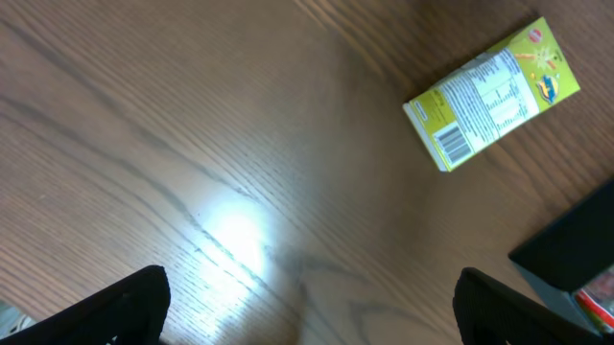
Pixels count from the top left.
- how much do we translate the arm in the plane at right angles to the fingers to target the yellow packet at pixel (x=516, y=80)
Report lengths in metres. Digits only. Count right and down as positive.
= [+0.194, -0.024]
- At what distance from the camera does the yellow packet appear in metres? Digits only.
= 0.287
